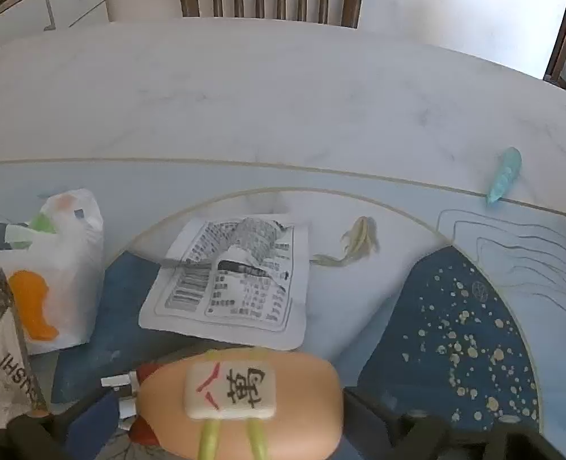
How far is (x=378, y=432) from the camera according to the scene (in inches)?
4.10

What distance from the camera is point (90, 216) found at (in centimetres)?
20.1

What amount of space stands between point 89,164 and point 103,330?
137 mm

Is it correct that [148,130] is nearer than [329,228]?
No

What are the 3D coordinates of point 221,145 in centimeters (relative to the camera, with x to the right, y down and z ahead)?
(-4.1, -5.9, 28.7)

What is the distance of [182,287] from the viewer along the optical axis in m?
0.17

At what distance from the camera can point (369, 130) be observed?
31.3 centimetres

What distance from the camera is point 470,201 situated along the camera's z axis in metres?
0.27

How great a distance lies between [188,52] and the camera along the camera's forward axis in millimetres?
397

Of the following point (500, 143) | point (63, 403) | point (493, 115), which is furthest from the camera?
point (493, 115)

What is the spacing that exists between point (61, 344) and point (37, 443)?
108 millimetres

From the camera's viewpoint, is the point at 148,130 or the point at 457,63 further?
the point at 457,63

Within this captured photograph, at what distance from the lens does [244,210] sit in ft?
0.81

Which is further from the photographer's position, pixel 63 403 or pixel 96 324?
pixel 96 324

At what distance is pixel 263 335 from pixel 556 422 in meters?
0.16

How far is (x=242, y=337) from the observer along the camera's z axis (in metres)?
0.15

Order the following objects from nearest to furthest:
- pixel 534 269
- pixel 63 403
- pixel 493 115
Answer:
pixel 63 403 < pixel 534 269 < pixel 493 115

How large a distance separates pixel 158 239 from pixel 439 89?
30.9cm

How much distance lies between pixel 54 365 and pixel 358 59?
0.38 m

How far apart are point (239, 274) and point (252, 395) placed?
5.7cm

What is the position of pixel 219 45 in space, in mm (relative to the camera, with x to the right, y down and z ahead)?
(-60, -195, 410)

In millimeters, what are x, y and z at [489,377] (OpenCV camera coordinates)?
(105, 68, 183)

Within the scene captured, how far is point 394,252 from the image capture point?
0.760 ft
